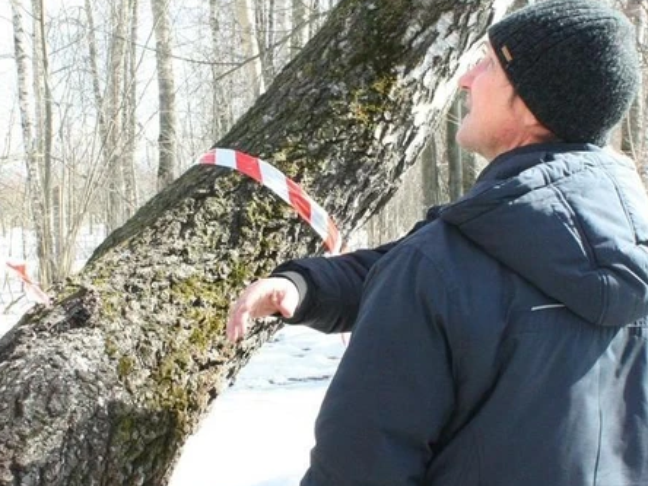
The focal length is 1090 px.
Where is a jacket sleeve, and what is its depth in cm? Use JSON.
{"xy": [362, 466], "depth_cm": 145.4}
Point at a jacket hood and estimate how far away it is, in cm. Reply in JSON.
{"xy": [569, 229], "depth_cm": 144.9}
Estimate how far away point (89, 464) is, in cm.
177.8
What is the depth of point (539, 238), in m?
1.45
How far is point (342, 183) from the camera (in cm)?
220.0
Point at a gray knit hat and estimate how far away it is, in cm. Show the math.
Pixel: (571, 64)
Edge pixels: (521, 9), (621, 120)
Span in pixels = √((621 - 521)² + (120 - 9)²) = 149 px
Physical span ≈ 21.3 cm
Distance = focal length × physical span / span in pixels = 1090 × 21.3 / 149 = 155.8 cm
